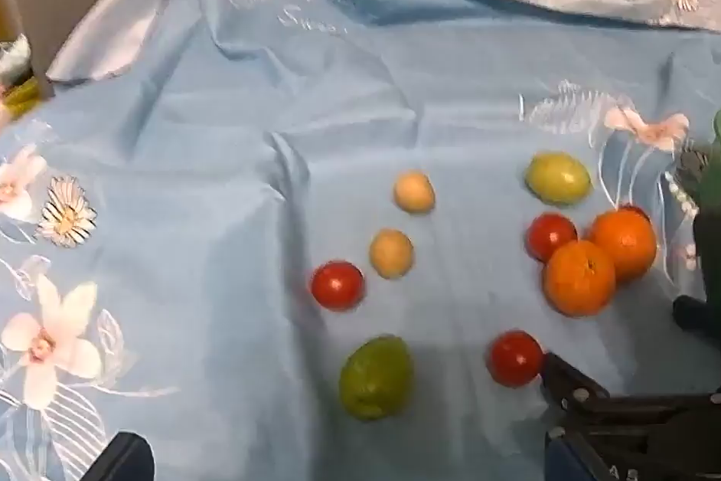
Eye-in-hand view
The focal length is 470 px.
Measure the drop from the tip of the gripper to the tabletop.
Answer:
8.2 cm
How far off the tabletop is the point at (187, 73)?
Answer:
1.7 cm
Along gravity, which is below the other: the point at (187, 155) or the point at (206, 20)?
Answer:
the point at (187, 155)
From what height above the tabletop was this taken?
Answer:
20.7 cm
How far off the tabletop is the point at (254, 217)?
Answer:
2.5 cm
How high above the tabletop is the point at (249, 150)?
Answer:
3.3 cm
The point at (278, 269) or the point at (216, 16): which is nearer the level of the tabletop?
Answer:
the point at (278, 269)
